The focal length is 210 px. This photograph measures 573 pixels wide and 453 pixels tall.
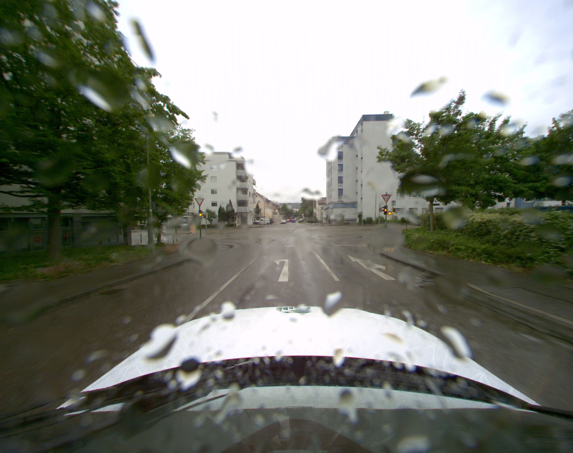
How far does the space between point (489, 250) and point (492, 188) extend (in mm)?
14530

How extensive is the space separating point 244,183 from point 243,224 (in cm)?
1018

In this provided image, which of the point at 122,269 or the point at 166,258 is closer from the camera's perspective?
the point at 122,269

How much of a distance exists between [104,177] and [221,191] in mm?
41162

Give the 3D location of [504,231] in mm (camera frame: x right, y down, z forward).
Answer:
(6974, 202, 6975)

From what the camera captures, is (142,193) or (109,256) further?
(142,193)

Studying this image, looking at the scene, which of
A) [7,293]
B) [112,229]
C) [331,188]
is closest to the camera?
[7,293]

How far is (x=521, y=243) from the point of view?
21.1ft

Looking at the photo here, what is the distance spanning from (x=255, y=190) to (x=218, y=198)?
1750 centimetres

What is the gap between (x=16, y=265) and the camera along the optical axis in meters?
6.55

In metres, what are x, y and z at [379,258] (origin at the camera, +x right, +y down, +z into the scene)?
(3.85, 1.43, 9.32)

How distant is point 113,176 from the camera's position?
8.02 metres

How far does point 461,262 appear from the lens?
8.00m

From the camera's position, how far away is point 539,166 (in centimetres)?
1809

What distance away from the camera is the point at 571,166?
1640cm

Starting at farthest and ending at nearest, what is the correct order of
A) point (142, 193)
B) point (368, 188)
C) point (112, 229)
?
point (368, 188), point (112, 229), point (142, 193)

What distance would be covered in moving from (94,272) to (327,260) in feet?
26.9

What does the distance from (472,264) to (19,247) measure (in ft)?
63.9

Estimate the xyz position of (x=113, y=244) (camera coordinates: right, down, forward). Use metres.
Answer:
(-12.70, 1.37, 15.40)

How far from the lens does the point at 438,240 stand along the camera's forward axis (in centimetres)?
972

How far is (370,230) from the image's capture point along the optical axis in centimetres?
3036

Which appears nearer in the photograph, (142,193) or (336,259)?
(336,259)

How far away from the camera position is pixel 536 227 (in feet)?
18.4
